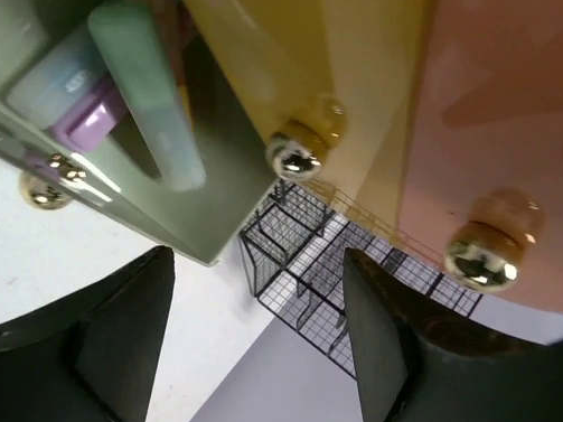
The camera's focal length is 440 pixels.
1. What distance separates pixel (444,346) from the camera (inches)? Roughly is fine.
3 in
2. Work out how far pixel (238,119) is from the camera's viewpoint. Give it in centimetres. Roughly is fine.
27 cm
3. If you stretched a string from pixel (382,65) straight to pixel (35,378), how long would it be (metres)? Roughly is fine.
0.09 m
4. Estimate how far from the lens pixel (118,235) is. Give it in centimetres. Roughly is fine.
34 cm
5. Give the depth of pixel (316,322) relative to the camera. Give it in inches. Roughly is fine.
36 in
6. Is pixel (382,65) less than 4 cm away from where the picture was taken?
no
